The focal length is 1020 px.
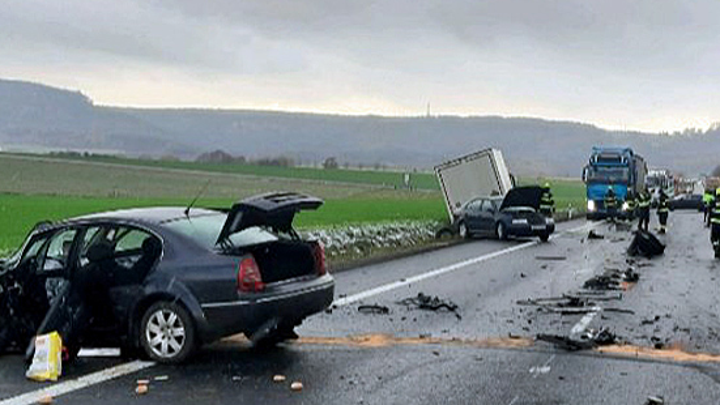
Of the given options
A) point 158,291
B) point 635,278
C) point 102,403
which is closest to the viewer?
point 102,403

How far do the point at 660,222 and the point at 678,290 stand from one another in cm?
2463

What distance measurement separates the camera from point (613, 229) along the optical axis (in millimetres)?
42099

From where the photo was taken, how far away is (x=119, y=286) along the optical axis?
33.3ft

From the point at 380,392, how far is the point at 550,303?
7213 mm

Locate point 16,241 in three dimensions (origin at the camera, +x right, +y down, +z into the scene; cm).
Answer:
(-814, 94, 2491)

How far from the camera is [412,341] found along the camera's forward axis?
1164 cm

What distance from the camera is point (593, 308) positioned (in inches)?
580

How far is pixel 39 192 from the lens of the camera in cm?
6896

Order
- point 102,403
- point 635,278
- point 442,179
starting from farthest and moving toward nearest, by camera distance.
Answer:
point 442,179 > point 635,278 > point 102,403

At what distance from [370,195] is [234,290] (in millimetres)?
59854

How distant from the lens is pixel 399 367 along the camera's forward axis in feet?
32.4

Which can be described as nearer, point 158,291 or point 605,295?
point 158,291

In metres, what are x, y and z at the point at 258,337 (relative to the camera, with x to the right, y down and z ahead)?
(-0.99, 1.34, 10.11)

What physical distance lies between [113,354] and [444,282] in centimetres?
972

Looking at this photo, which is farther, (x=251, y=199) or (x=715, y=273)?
(x=715, y=273)

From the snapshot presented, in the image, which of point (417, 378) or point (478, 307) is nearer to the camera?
point (417, 378)

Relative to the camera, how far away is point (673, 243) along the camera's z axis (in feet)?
105

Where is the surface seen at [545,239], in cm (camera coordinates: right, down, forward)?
(636, 128, 3445)

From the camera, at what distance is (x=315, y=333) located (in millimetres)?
12261

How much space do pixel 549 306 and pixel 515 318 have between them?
1.46 meters

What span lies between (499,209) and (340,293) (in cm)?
1887

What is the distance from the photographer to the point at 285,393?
864 cm
